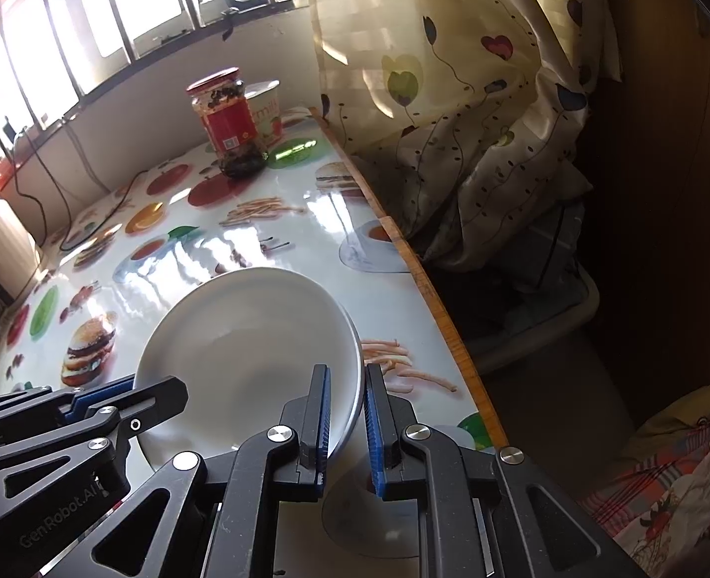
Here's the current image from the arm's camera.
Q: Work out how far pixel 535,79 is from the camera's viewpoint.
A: It's roughly 28.4 centimeters from the lens.
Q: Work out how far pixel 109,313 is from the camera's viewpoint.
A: It's roughly 23.6 centimeters from the lens.
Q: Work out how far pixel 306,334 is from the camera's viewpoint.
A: It's roughly 13.8 centimeters from the lens.
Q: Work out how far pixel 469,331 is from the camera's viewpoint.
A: It's roughly 50.4 centimeters from the lens.
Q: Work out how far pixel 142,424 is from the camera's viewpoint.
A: It's roughly 9.2 centimeters from the lens.
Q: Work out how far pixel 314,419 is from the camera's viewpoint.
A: It's roughly 8.4 centimeters from the lens.
